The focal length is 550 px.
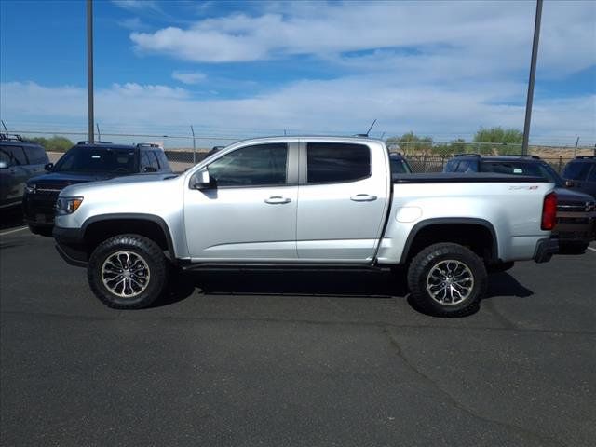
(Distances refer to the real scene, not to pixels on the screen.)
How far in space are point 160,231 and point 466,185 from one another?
343 centimetres

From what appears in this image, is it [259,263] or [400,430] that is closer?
[400,430]

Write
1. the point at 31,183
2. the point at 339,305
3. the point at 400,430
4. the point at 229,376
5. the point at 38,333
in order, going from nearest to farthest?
1. the point at 400,430
2. the point at 229,376
3. the point at 38,333
4. the point at 339,305
5. the point at 31,183

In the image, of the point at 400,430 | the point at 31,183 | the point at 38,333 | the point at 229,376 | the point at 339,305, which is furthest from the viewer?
the point at 31,183

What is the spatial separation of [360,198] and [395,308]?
139cm

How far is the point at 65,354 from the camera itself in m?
4.84

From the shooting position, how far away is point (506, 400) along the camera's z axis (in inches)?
158

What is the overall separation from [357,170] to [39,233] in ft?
25.3

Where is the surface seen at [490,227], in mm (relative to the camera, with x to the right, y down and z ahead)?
(2041, 44, 5828)

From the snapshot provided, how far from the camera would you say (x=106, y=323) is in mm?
5676

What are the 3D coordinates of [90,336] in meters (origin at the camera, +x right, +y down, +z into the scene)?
(-2.00, 1.09, 5.29)

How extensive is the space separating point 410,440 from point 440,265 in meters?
2.80

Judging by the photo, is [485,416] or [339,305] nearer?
[485,416]

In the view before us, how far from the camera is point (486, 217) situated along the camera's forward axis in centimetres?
582

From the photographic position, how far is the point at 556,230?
972 centimetres

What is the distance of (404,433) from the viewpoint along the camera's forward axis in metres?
3.54

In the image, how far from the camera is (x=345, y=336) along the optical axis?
17.5 feet

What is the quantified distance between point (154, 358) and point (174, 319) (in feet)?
3.44

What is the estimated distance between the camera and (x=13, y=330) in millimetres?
5445

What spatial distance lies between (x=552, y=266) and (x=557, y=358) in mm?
4505

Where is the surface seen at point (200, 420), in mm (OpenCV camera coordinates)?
(-654, 1323, 3689)

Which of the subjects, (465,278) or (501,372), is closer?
(501,372)

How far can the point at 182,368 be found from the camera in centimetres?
455
